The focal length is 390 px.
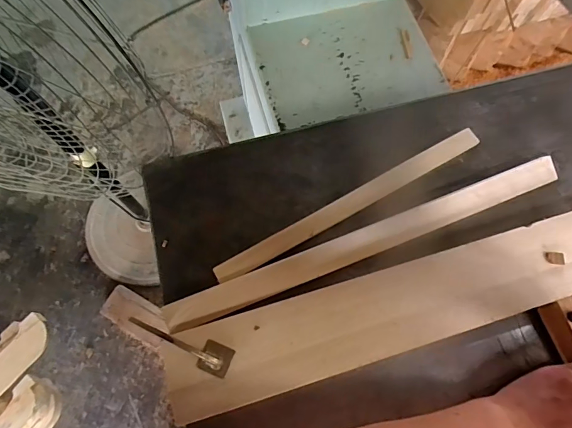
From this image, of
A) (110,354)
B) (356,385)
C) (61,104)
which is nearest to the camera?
(356,385)

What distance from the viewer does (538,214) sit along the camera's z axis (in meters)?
0.454

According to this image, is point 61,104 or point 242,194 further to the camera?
point 61,104

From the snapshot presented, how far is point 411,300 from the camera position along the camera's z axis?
0.394 meters

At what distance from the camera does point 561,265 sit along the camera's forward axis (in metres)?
0.407

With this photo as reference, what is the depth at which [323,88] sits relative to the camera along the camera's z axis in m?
0.803

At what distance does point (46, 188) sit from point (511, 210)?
2.996 ft

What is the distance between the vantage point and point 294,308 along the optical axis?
0.390 metres

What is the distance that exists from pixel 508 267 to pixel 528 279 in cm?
2.3

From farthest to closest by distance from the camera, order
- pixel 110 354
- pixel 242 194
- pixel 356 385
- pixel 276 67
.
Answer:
pixel 110 354
pixel 276 67
pixel 242 194
pixel 356 385

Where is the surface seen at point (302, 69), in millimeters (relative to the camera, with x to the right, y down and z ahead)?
(35, -303, 820)

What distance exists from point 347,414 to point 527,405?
0.160 metres

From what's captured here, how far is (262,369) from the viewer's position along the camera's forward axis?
14.58 inches

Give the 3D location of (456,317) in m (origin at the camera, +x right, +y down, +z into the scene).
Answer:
(0.169, 0.103, 0.389)

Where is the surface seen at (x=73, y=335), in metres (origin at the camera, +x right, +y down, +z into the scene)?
(-0.704, 0.404, 1.299)

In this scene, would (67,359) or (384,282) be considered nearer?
(384,282)

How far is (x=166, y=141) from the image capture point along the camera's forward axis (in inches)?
59.72

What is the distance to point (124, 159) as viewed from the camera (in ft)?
4.947

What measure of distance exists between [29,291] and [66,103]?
2.478 ft

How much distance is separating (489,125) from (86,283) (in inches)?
51.50

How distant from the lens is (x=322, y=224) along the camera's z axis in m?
0.437

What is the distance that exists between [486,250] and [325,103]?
0.479 m
